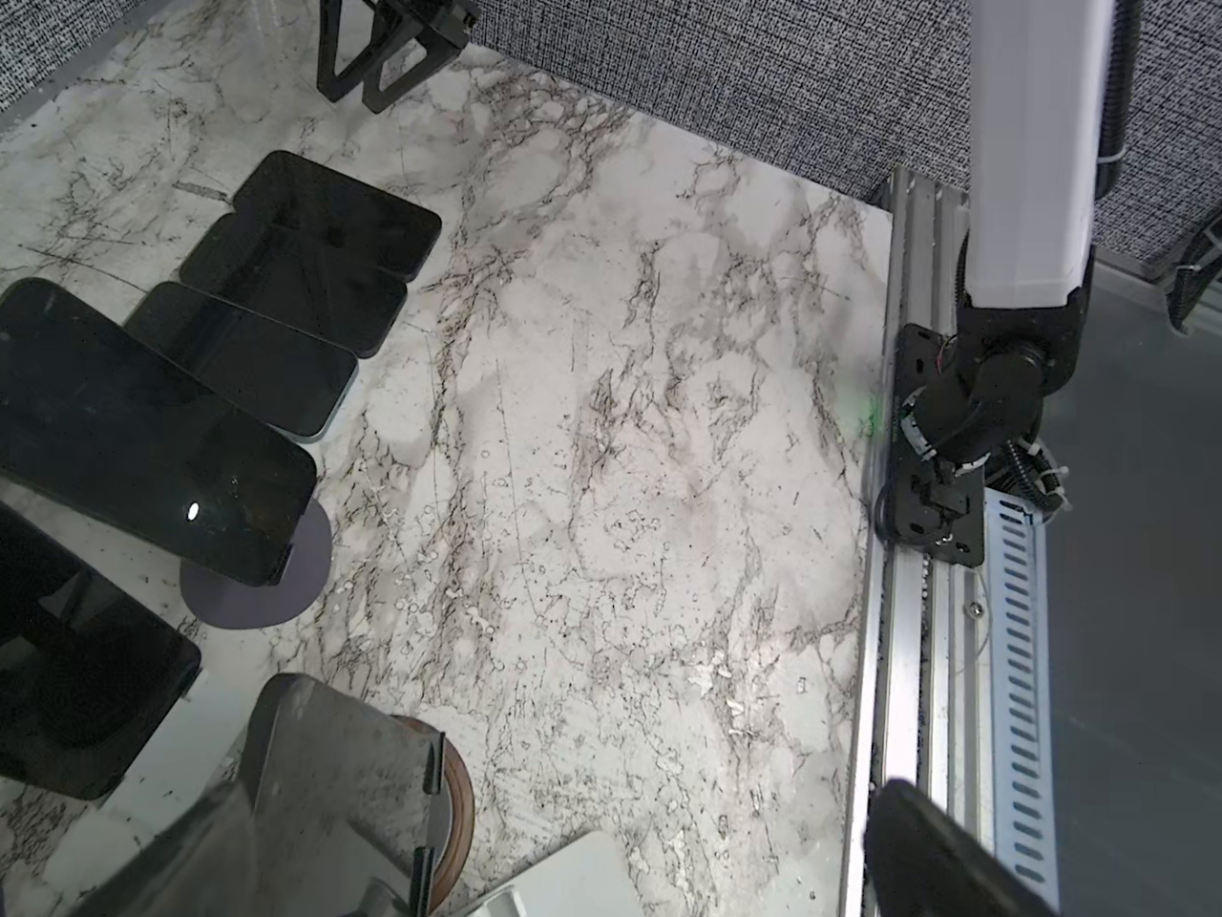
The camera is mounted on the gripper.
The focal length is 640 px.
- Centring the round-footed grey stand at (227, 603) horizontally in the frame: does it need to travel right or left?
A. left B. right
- B
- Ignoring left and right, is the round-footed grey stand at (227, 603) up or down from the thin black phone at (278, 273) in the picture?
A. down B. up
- A
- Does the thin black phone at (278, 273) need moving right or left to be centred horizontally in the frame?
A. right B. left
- A
